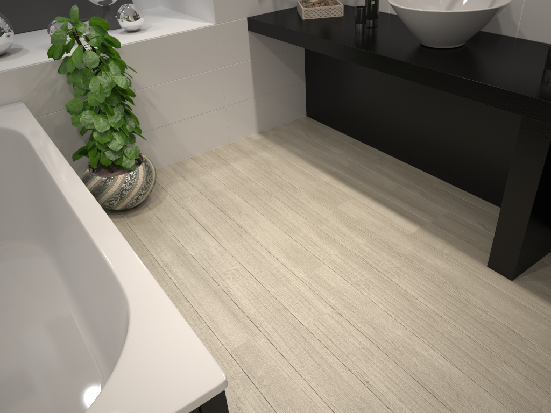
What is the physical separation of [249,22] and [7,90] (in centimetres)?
151

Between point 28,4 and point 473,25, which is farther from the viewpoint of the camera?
point 28,4

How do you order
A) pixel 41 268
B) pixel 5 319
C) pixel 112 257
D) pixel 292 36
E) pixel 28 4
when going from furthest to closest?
pixel 28 4
pixel 292 36
pixel 41 268
pixel 5 319
pixel 112 257

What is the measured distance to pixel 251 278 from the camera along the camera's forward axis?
2266 mm

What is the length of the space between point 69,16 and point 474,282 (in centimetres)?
304

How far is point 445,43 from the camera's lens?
2275 mm

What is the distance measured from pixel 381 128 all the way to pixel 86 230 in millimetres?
2171

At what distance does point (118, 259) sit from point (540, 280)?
1.82 metres

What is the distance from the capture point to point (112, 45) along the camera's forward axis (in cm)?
244

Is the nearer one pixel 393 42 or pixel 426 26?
pixel 426 26

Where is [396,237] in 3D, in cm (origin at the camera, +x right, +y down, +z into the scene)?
(63, 24, 246)

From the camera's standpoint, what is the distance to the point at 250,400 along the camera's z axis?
1.72m

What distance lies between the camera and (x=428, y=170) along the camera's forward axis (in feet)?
9.71

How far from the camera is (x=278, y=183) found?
298cm

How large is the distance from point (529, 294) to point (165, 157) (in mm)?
2282

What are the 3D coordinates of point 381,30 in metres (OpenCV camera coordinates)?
(0.59, -0.90, 2.68)

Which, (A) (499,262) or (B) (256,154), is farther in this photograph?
(B) (256,154)

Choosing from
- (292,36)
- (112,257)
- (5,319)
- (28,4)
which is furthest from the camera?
(28,4)

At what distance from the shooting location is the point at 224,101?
10.9 ft

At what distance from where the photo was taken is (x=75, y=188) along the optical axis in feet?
5.71

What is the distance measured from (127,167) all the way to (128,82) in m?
0.46

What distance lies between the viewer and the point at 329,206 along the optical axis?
8.95ft

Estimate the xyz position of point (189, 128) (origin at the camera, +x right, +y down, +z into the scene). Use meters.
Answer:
(-0.58, -0.43, 3.25)
